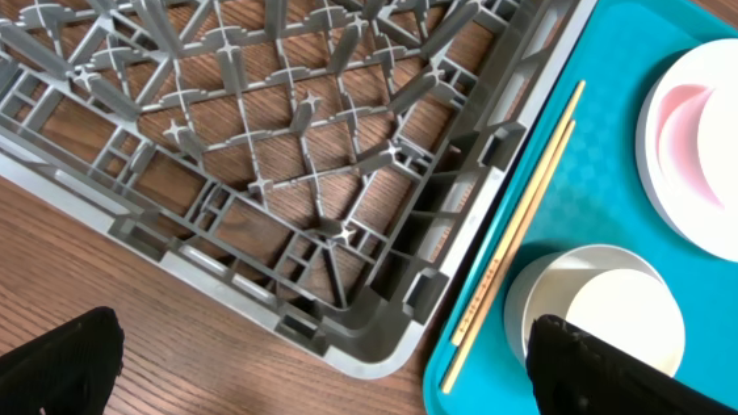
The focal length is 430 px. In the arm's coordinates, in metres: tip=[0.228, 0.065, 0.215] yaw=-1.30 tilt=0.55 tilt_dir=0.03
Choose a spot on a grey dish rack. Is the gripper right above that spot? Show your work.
Grey dish rack: pixel (359, 328)
Where the gripper would land: (280, 250)
Gap right in the image: about 0.047 m
Gap up in the image: about -0.044 m
Image right, in the arm's axes = (cos(yaw), sin(yaw)) = (cos(-1.30), sin(-1.30)) = (0.267, -0.964)
Image up, in the arm's axes = (-sin(yaw), cos(yaw)) = (0.964, 0.267)
Move = gap right * image right + gap up * image up = 0.047 * (0.267, -0.964) + (-0.044) * (0.964, 0.267) = (-0.030, -0.057) m
Goal = tip + move = (0.228, 0.065) + (-0.030, -0.057) = (0.198, 0.008) m
Distance to move = sqrt((-0.030)^2 + (-0.057)^2) = 0.064 m
Lined up (within 0.02 m)? 0.064 >= 0.02, so no
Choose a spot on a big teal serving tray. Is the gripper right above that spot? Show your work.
Big teal serving tray: pixel (648, 24)
Where the gripper would land: (280, 250)
Gap right in the image: about 0.315 m
Gap up in the image: about 0.195 m
Image right, in the arm's axes = (cos(yaw), sin(yaw)) = (cos(-1.30), sin(-1.30)) = (0.267, -0.964)
Image up, in the arm's axes = (-sin(yaw), cos(yaw)) = (0.964, 0.267)
Move = gap right * image right + gap up * image up = 0.315 * (0.267, -0.964) + 0.195 * (0.964, 0.267) = (0.272, -0.252) m
Goal = tip + move = (0.228, 0.065) + (0.272, -0.252) = (0.500, -0.187) m
Distance to move = sqrt(0.272^2 + (-0.252)^2) = 0.371 m
Lined up (within 0.02 m)? 0.371 >= 0.02, so no
